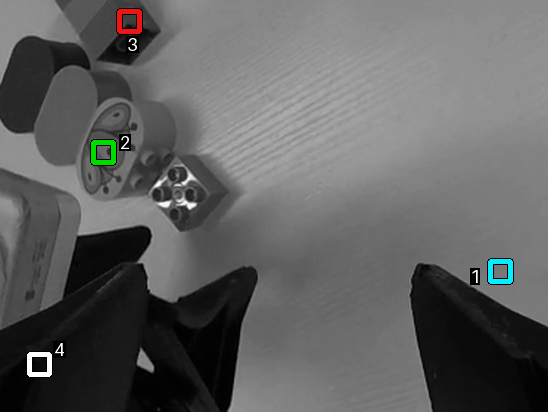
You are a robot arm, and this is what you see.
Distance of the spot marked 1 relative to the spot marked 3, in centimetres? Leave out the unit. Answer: 23.5
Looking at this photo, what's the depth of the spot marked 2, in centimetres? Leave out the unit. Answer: 33.3
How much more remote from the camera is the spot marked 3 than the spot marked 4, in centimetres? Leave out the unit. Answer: 23.2
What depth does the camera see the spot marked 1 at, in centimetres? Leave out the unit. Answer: 27.8
